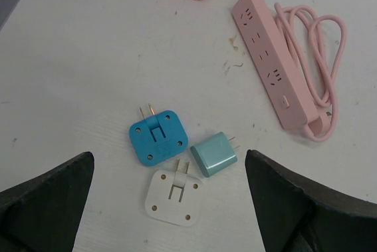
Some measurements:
the teal plug at (213,154) measured width (inches):
1.8
distance the white plug at (174,197) to the teal plug at (213,154) (inches):
2.7
the blue plug at (158,138) - width (inches):
2.5
the blue plug at (158,138) camera range (inches):
12.3
